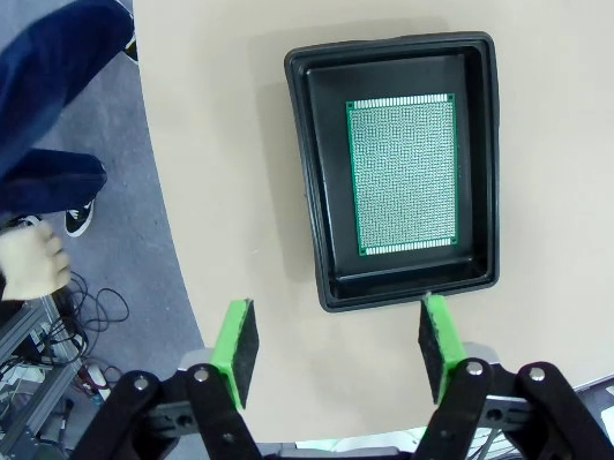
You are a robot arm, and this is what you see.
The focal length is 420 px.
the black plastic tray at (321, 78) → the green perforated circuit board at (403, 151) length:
3.1 inches
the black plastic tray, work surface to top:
1.3 inches
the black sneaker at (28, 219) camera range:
44.4 inches
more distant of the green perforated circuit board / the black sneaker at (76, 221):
The black sneaker
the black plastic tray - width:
5.2 inches
